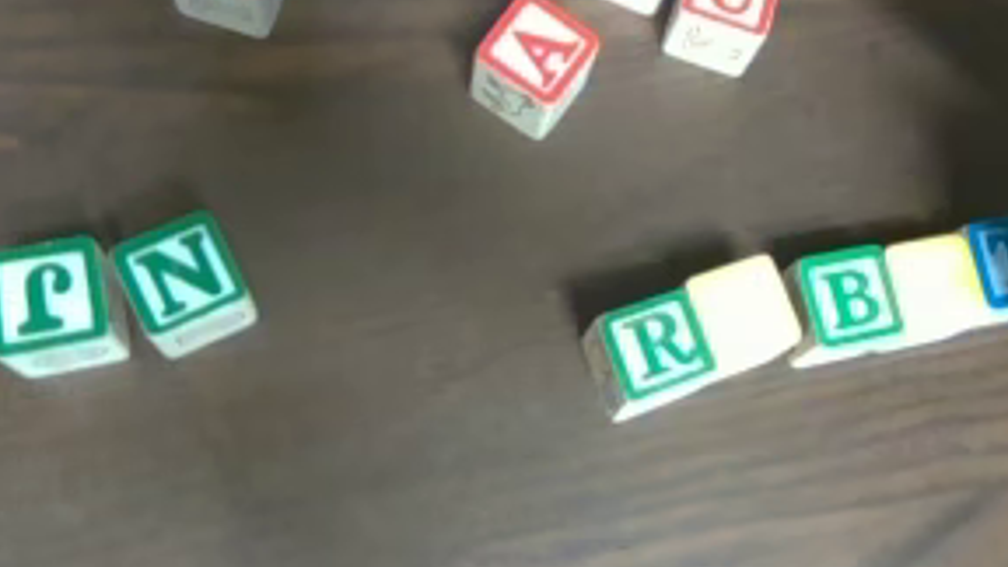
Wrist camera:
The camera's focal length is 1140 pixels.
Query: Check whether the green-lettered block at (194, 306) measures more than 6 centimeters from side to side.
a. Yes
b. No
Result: b
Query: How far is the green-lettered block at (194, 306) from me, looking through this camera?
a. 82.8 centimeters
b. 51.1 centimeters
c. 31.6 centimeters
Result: c
